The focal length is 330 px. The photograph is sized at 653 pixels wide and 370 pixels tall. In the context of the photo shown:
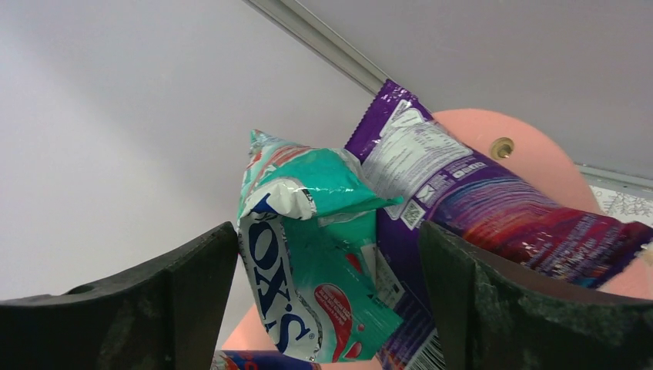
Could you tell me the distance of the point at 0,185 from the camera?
1.078ft

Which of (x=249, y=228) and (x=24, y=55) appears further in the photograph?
(x=24, y=55)

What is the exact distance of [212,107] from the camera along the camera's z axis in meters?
0.416

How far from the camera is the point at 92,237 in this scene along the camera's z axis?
1.259ft

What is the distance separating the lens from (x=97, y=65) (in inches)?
13.50

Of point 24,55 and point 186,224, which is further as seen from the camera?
point 186,224

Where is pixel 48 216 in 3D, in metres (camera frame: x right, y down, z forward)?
(-0.303, 0.030, 0.355)

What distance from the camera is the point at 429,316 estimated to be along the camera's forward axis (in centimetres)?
14.6

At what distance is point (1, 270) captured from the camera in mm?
345

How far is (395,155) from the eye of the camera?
0.638ft

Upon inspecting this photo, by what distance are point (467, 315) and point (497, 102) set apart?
1.331ft

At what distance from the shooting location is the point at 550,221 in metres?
0.130

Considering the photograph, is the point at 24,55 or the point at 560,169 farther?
the point at 24,55

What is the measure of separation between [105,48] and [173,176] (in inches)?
6.10

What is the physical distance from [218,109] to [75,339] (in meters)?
0.399

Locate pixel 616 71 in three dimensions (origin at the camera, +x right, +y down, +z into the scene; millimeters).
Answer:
(235, -96, 270)

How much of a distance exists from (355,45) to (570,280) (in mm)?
411

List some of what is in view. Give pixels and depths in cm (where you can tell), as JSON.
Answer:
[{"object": "teal-and-white snack packet", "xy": [307, 232]}, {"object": "purple crisp packet", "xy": [478, 208], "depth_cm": 14.8}]
